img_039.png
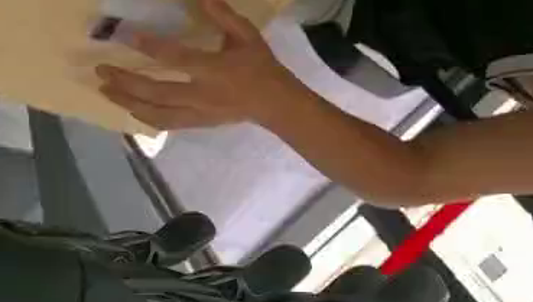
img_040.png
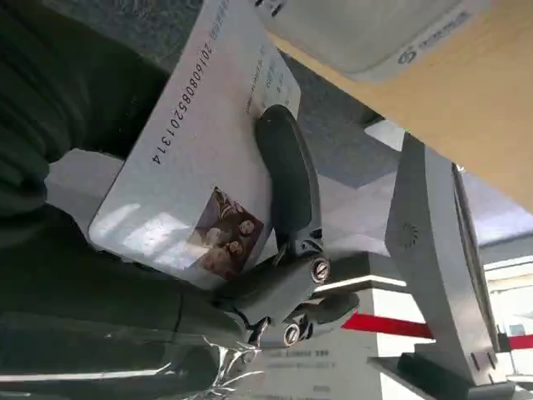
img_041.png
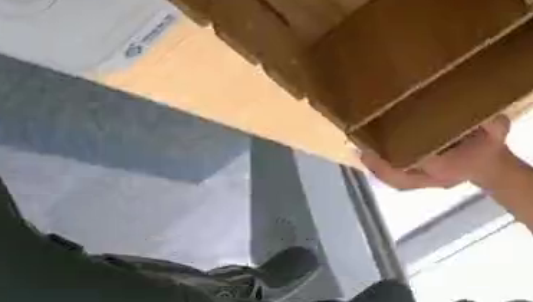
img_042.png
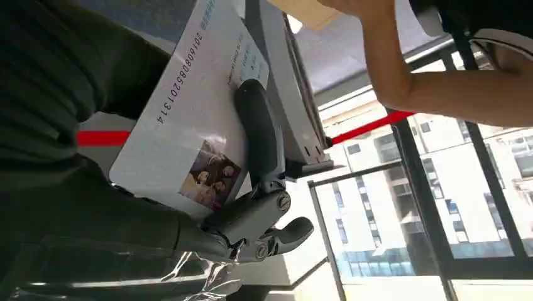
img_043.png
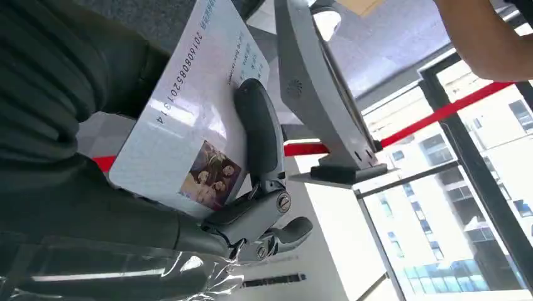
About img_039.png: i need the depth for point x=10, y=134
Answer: 5.5 feet
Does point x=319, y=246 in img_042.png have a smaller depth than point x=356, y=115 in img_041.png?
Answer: no
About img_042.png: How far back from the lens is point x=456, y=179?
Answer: 9.8 feet
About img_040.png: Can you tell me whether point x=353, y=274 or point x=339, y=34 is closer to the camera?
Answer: point x=339, y=34
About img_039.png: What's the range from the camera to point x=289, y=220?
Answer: 12.9 feet
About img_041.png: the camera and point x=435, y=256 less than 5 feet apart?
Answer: no
